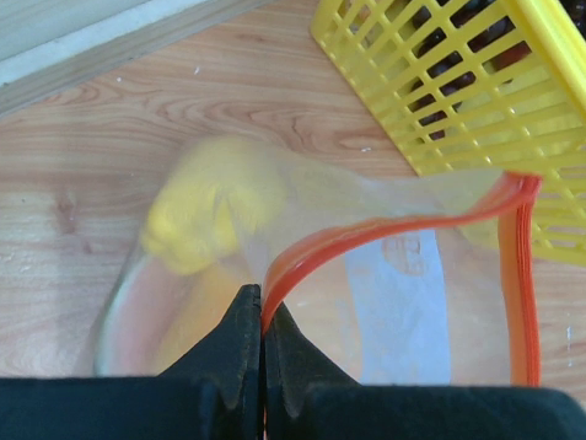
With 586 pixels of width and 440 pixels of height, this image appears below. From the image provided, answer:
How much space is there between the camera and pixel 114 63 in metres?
0.379

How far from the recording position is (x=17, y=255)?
14.07 inches

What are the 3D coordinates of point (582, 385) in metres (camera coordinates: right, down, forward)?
(0.302, 0.173, 0.506)

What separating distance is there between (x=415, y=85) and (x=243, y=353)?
0.346 meters

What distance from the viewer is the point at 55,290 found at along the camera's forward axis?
36.4 centimetres

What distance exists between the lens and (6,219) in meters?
0.357

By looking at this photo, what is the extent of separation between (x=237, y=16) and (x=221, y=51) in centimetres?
3.4

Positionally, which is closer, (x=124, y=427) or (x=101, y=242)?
(x=124, y=427)

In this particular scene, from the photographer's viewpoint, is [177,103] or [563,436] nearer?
[563,436]

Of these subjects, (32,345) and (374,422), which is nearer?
(374,422)

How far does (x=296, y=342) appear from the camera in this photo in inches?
3.94

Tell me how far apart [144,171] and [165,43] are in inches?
4.18

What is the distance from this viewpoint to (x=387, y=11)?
0.325 meters

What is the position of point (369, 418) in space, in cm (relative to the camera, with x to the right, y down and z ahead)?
(0.5, 1.3, 3.2)

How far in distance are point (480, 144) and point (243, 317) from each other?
0.276 m

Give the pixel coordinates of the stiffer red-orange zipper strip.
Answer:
[380, 231]

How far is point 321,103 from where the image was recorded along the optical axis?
437 millimetres

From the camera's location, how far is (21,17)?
14.39 inches
